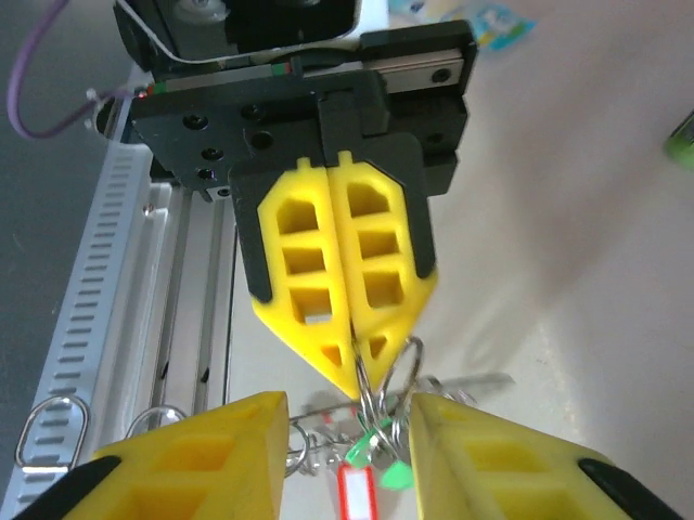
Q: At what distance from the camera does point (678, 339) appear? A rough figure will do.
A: 0.32 meters
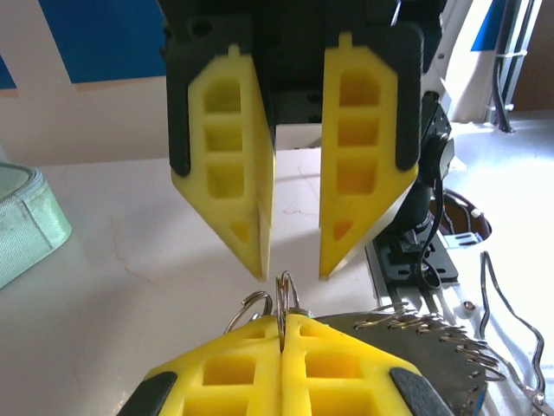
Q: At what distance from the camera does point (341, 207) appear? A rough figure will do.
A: 0.09 meters
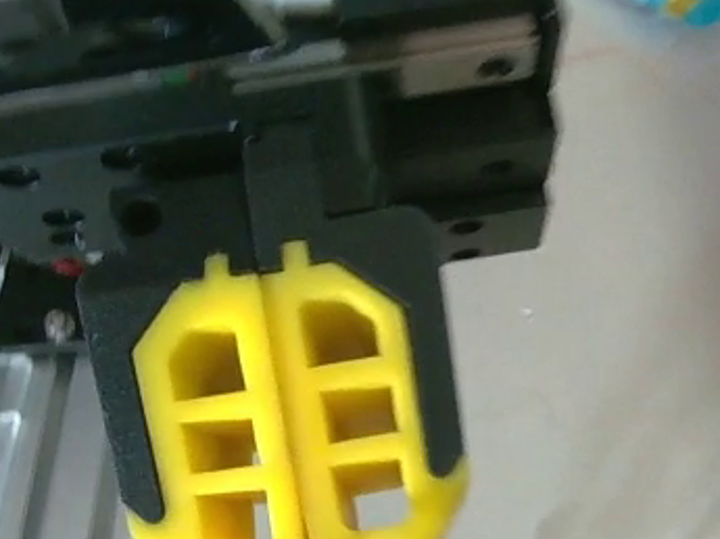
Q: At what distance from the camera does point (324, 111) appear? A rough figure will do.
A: 0.13 meters
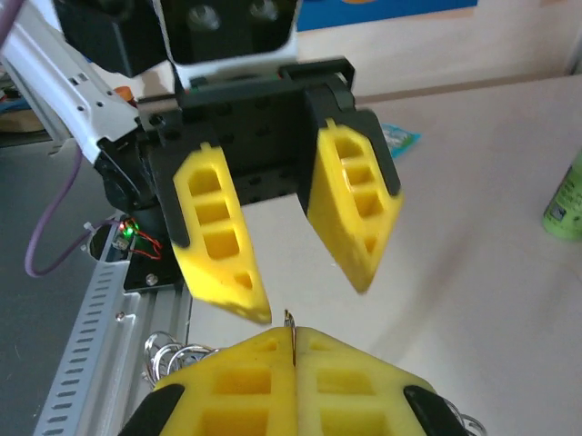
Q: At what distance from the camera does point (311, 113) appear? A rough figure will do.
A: 0.14 meters
